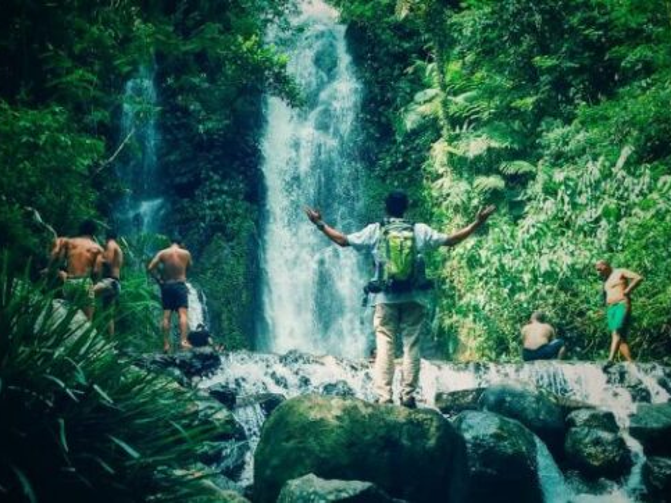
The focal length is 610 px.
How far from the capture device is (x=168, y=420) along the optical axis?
3.21 metres

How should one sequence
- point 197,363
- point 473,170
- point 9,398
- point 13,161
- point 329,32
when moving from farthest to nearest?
1. point 329,32
2. point 473,170
3. point 197,363
4. point 13,161
5. point 9,398

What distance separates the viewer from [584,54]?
16998 mm

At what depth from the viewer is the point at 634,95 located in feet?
48.8

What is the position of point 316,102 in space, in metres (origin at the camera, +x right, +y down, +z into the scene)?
(-0.72, -5.49, 22.58)

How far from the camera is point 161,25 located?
1082 cm

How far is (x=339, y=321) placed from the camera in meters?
19.3

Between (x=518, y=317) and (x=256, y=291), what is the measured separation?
8391 mm

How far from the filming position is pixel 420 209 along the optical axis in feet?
66.1

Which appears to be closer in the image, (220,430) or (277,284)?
(220,430)

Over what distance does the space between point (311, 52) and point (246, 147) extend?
526 cm

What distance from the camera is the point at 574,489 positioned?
26.3ft

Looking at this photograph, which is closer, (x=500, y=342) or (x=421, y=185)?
(x=500, y=342)

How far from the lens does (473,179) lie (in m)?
18.3

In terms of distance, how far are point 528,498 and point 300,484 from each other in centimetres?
307

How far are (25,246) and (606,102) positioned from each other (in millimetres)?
13526

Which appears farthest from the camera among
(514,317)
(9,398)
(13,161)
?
(514,317)

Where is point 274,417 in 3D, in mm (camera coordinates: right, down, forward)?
(-635, 1722, 6361)

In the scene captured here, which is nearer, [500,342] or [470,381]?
[470,381]

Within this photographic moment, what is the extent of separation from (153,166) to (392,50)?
31.0ft

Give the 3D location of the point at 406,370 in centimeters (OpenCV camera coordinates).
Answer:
(73, 122, 637)

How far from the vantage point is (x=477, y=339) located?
16345mm

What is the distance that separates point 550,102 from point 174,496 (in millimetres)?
16751
